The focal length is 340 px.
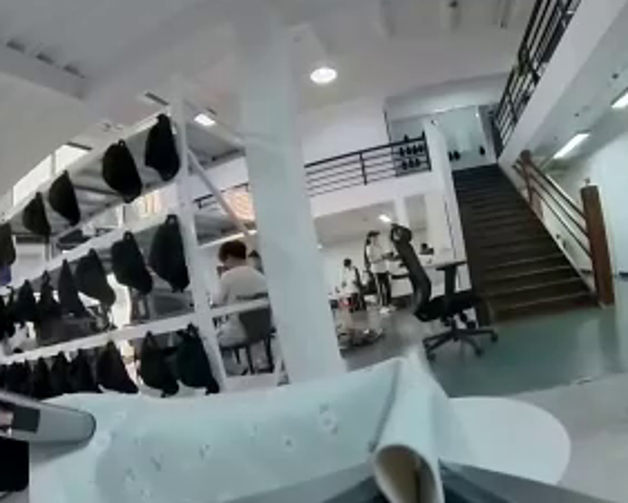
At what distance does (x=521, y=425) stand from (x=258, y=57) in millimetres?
2052

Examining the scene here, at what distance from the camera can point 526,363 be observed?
1737 millimetres

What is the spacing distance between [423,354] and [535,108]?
3541 millimetres

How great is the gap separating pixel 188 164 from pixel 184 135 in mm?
117

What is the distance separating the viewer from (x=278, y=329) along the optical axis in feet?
5.504

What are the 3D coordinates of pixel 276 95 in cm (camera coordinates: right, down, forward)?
(-22.7, -82.4, 180.3)

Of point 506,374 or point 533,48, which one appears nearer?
point 506,374

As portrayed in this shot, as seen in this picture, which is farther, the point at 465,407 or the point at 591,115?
the point at 591,115

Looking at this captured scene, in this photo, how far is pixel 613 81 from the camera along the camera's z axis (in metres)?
2.701

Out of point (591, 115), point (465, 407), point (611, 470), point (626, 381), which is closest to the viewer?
point (465, 407)

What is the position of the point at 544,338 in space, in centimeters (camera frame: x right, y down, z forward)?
(169.9, 63.8, 207.3)

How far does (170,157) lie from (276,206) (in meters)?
0.563

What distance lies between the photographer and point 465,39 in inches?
232.40

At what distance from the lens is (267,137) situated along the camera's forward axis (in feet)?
5.805

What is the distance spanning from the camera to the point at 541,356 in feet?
5.743

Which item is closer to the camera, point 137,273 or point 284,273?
point 137,273

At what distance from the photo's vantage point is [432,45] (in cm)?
614.9

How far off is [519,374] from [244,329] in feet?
6.916

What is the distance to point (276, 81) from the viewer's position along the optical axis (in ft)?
5.941

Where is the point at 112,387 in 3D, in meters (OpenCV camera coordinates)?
(-0.895, 0.545, 1.379)

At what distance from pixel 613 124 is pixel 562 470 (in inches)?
204.99

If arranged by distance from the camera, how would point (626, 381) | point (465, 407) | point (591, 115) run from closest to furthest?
point (465, 407) → point (626, 381) → point (591, 115)

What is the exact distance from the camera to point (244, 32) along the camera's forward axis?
1.848 metres
